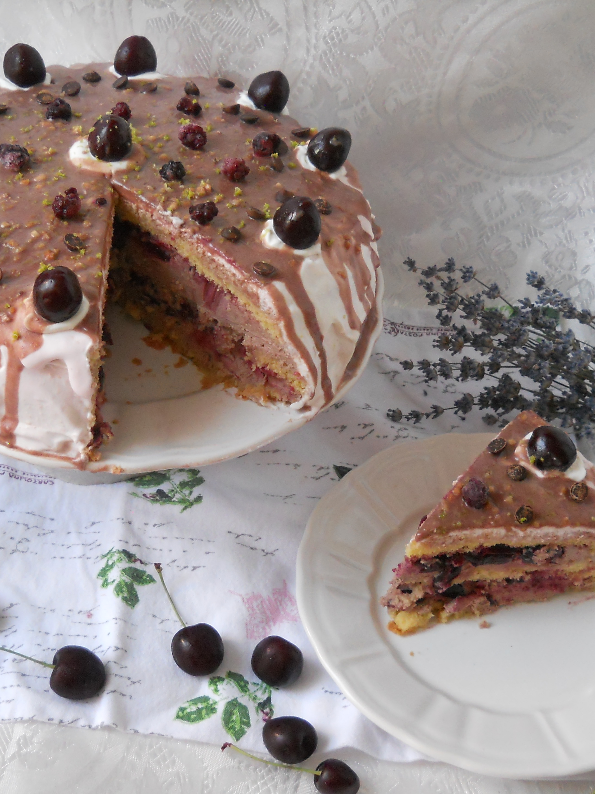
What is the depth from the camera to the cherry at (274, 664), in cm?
60.6
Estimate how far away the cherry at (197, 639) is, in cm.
62.1
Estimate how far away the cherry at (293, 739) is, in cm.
57.9
